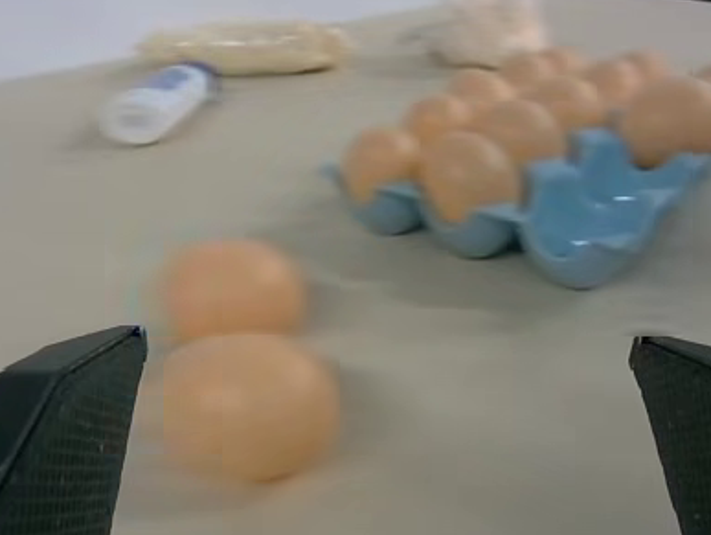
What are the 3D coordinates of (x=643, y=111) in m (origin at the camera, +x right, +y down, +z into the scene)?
(0.137, -0.075, 0.353)

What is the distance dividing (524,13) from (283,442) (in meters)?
0.503

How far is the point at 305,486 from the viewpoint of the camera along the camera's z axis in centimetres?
19.8

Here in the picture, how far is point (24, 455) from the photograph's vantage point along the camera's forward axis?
0.209 ft

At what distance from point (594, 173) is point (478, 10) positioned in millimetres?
327

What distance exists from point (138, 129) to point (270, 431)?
1.131 ft

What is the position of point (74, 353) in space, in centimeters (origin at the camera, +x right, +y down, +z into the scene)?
(-3.3, 1.0, 8.3)

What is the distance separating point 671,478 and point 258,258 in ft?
0.590

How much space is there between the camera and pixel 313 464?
206 millimetres

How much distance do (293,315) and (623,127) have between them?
0.640 ft

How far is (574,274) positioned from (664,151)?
111 millimetres

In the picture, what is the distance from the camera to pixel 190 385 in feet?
0.618

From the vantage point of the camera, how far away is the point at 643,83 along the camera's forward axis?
0.372 meters

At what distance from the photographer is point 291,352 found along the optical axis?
20.1 cm

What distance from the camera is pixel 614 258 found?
0.279m

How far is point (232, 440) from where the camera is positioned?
0.615 ft

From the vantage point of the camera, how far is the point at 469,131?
12.84 inches

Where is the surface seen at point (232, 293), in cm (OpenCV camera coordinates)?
(-4.2, 0.9, 24.7)
